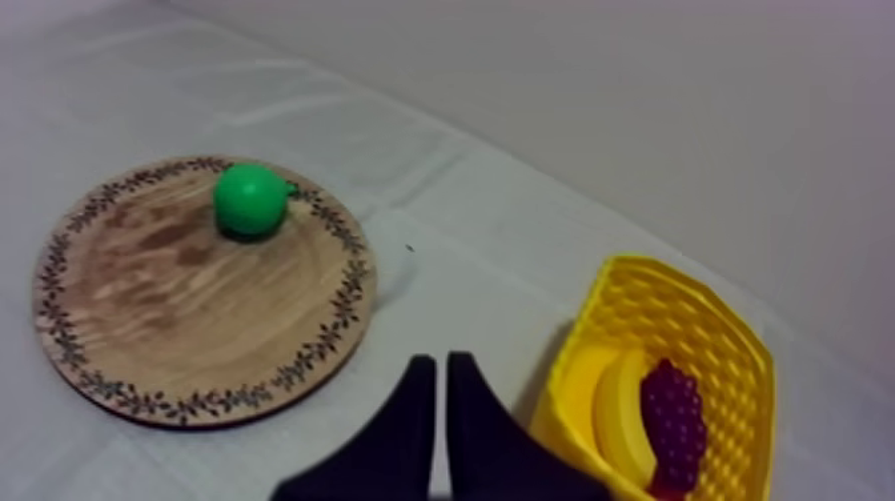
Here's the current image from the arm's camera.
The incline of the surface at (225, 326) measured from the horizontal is 2 deg.
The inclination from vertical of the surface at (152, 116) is 90 deg.
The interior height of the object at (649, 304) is 0.10 m.
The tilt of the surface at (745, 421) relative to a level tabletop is 76 deg.
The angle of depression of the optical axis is 41 deg.
